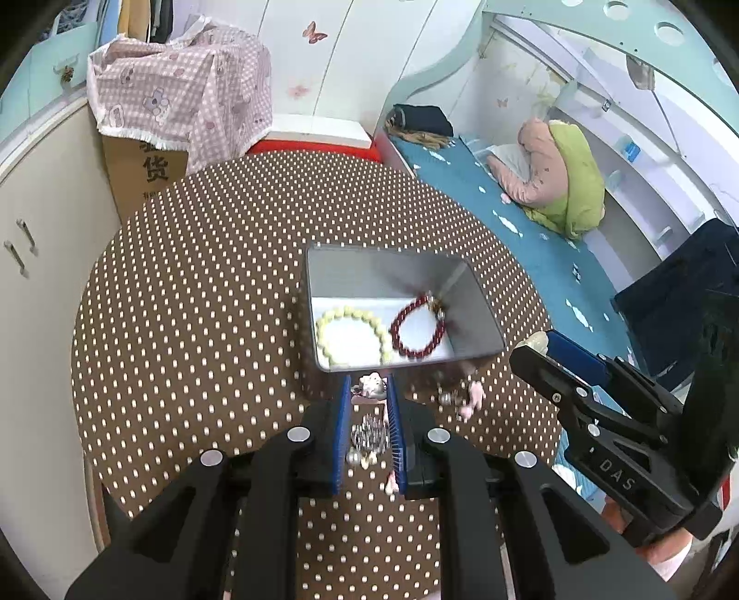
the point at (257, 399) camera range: 19.4 centimeters
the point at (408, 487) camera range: 6.5 centimeters
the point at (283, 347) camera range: 22.4 centimeters
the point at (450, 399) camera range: 23.4 centimeters
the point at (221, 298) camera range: 23.0 centimeters
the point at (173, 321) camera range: 20.4 centimeters
